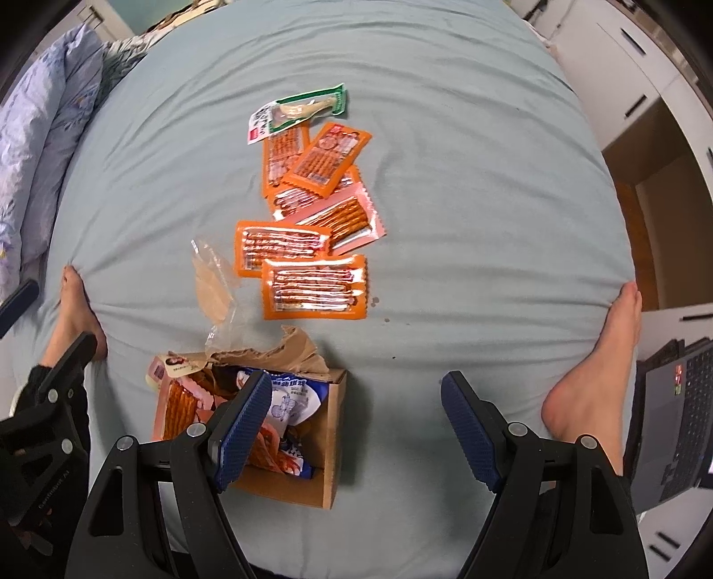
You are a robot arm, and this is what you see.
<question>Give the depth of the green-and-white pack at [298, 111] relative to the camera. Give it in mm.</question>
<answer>320</answer>
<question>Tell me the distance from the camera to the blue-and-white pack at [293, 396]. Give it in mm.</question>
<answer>248</answer>
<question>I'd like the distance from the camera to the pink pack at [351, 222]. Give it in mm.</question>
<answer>315</answer>
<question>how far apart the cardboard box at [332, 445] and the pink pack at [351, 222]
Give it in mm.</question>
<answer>237</answer>
